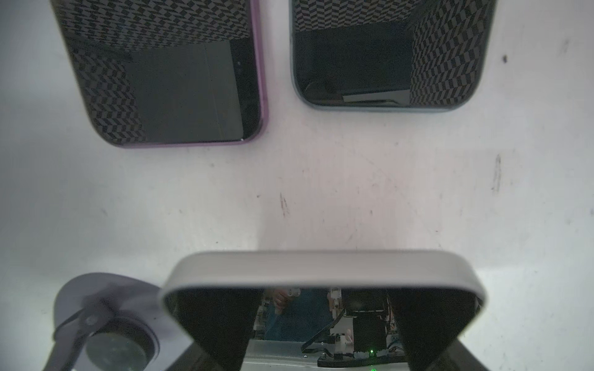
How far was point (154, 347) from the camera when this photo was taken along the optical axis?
0.391ft

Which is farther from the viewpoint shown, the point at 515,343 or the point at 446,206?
the point at 515,343

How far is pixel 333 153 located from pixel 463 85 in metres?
0.05

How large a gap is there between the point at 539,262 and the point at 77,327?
23.3cm

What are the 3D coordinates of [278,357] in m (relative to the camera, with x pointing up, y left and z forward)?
(-0.081, 0.021, 0.110)

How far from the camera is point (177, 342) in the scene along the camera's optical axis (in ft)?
0.40

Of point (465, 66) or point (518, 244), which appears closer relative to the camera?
point (465, 66)

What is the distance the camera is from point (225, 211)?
9.9 cm

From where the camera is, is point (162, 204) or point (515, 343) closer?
point (162, 204)

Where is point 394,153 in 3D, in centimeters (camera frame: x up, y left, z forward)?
(1.7, -3.5, 9.1)

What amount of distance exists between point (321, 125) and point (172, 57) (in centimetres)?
6.1

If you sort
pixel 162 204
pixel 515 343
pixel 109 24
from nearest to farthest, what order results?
pixel 109 24 → pixel 162 204 → pixel 515 343

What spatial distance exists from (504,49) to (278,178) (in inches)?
4.02

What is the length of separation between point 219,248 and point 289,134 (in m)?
0.06

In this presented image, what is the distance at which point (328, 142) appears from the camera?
0.296 feet

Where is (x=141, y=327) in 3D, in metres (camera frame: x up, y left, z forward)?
(-0.070, 0.099, 0.116)

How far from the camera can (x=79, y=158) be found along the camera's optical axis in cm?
9.2

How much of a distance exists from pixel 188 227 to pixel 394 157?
0.10 m

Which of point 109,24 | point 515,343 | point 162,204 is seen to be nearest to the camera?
point 109,24

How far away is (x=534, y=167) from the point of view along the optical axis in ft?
0.30

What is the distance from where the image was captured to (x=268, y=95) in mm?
86

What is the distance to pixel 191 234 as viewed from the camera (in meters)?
0.10

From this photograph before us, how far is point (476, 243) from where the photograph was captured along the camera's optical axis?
102 millimetres
